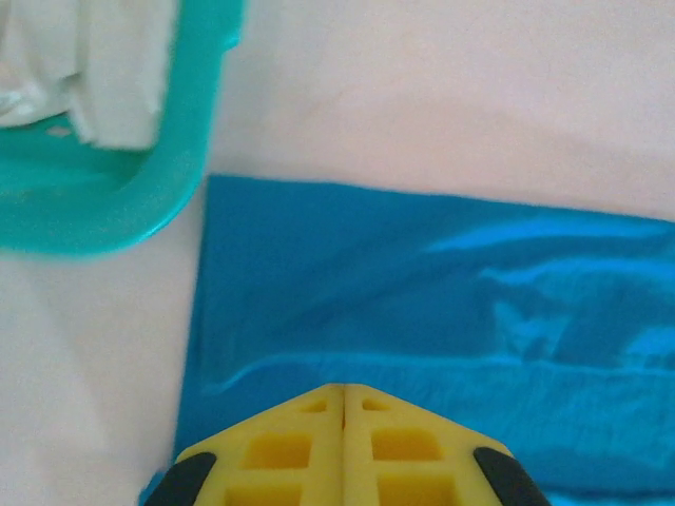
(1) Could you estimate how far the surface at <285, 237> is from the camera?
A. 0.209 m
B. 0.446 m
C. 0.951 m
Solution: A
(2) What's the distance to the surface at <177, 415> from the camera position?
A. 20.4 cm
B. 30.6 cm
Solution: A
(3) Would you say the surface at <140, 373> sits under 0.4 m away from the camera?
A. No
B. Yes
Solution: B
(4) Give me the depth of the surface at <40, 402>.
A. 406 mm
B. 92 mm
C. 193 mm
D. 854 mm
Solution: C
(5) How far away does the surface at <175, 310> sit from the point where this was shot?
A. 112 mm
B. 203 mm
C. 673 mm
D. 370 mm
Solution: B
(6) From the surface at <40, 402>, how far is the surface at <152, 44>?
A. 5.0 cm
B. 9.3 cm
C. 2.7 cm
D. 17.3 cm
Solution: D
